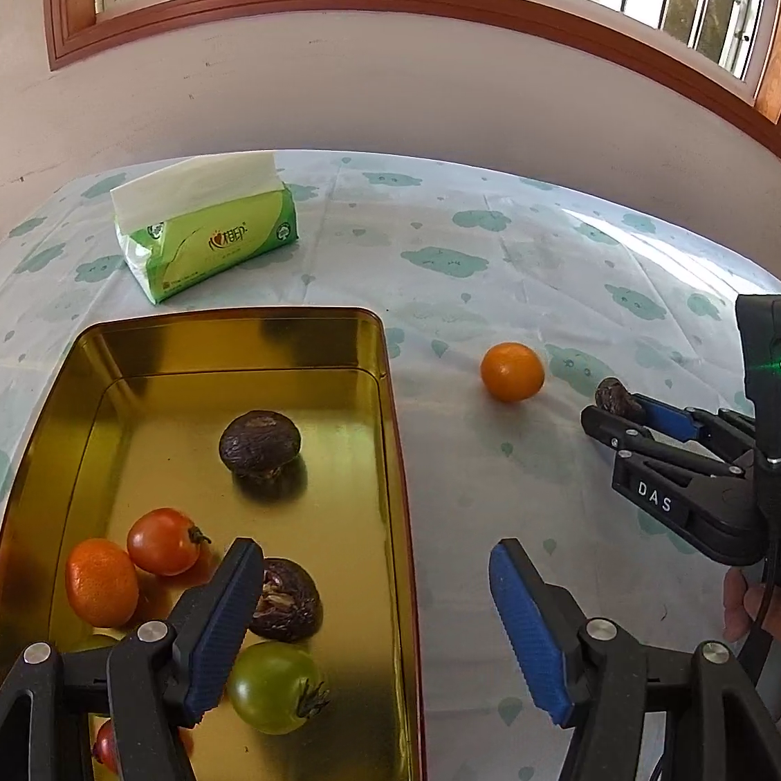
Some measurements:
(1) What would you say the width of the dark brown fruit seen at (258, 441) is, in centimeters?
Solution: About 3.7 cm
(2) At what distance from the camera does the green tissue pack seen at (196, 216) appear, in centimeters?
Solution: About 25.9 cm
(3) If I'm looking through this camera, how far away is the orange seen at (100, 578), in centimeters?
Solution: About 14.1 cm
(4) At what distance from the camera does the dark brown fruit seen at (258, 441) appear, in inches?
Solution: About 7.6 in
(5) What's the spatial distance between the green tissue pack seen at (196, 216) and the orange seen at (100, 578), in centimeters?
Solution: About 24.6 cm
